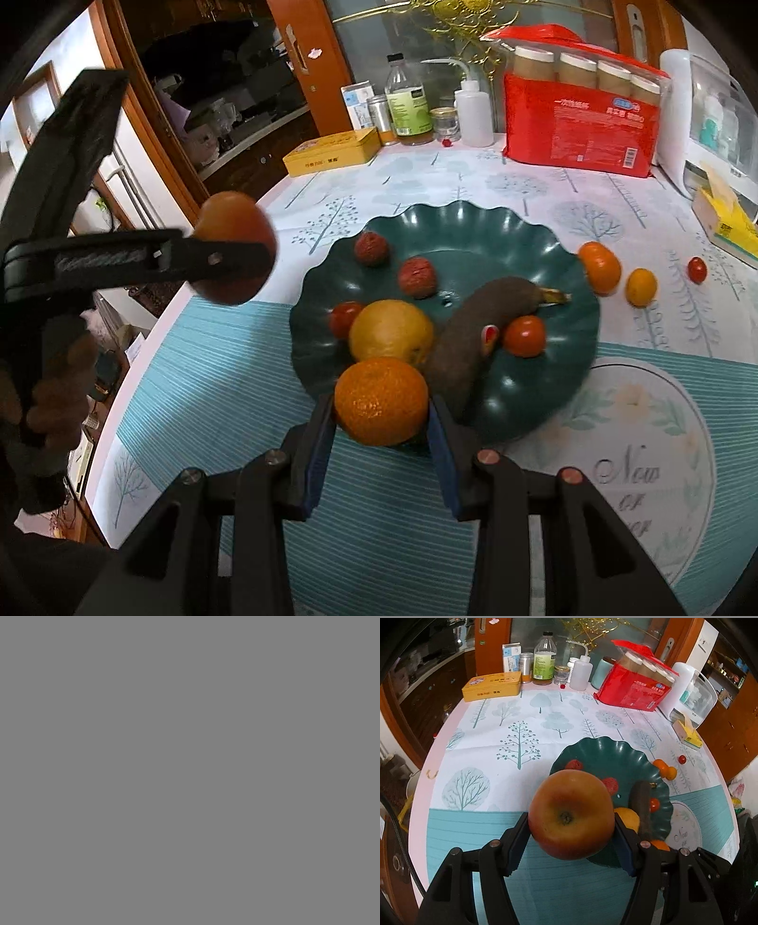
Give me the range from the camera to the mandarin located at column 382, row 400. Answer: Estimated at 11 centimetres.
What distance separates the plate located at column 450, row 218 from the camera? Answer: That's 27 centimetres.
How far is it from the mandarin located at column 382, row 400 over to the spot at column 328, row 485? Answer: It's about 10 centimetres.
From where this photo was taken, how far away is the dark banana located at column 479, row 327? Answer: Its depth is about 17 centimetres.
